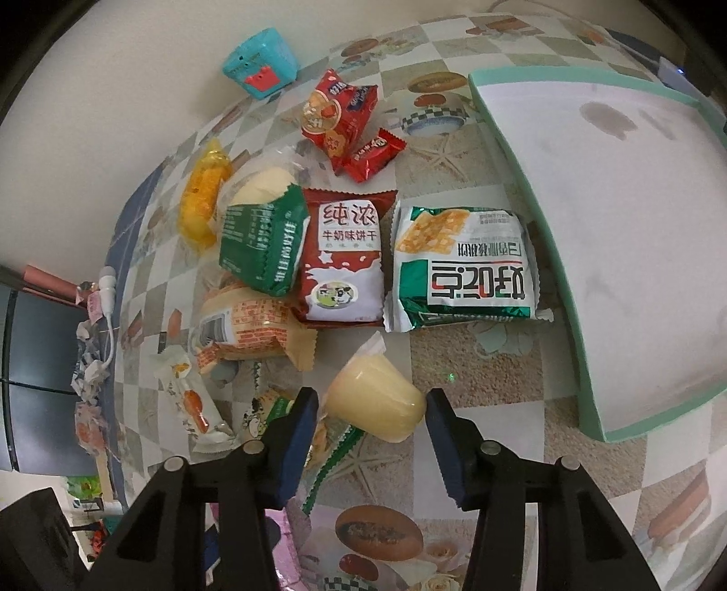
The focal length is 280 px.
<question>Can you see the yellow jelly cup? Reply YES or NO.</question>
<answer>YES.</answer>
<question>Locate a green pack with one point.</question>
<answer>column 263, row 247</answer>
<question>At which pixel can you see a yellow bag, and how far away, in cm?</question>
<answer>column 202, row 200, 18.7 cm</answer>
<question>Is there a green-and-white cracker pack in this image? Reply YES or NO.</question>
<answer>YES.</answer>
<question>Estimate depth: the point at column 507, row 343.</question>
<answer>12.4 cm.</answer>
